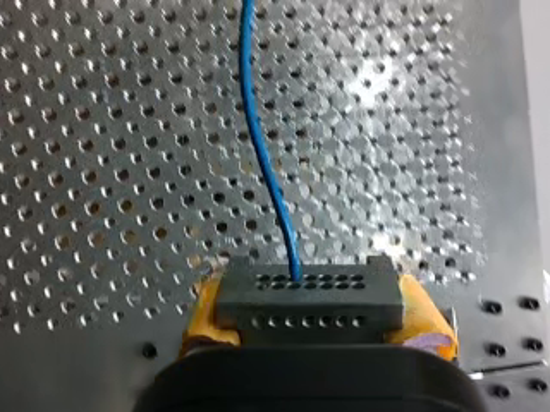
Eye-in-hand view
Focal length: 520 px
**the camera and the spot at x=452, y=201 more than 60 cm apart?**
No.

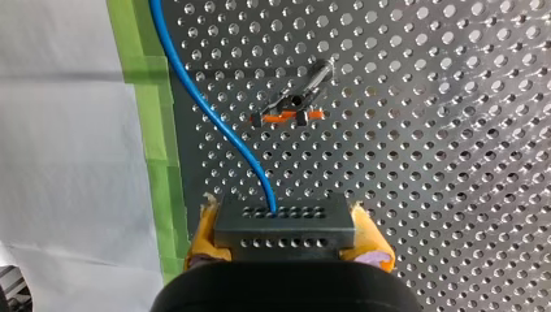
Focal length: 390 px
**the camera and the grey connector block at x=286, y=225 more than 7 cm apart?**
Yes.

